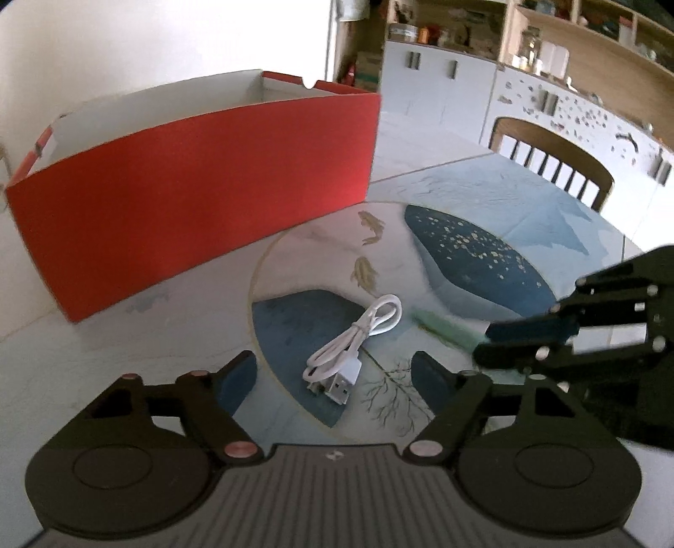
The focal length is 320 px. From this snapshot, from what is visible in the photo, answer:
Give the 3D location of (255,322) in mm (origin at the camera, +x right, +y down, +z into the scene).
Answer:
(-48, 25, 184)

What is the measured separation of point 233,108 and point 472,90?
2218 mm

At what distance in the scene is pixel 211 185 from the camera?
0.18 m

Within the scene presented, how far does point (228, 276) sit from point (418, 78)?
2473mm

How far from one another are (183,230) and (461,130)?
2295mm

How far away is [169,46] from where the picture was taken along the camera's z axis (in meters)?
0.71

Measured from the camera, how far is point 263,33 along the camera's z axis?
880mm

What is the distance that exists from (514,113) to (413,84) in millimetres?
851

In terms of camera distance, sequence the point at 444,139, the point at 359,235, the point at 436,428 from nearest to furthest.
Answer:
the point at 436,428 < the point at 359,235 < the point at 444,139

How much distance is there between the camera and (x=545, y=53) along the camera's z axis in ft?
4.47

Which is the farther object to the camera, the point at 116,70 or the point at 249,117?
the point at 116,70

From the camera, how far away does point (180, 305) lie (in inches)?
7.39

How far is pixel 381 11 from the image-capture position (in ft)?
6.83

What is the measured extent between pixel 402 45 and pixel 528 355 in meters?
2.65

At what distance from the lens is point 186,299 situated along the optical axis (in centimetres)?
19.2

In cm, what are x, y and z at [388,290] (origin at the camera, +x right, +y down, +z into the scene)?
(3.6, 0.6, 21.4)

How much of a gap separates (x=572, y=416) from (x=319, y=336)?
0.14 metres

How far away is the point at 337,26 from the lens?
7.453ft

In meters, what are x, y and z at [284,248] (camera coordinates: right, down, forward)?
(-0.038, -0.025, 0.238)

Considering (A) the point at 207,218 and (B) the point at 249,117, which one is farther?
(A) the point at 207,218

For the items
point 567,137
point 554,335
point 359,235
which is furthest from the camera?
point 567,137

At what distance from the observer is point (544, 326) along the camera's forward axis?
140 mm

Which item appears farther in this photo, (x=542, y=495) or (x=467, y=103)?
(x=467, y=103)
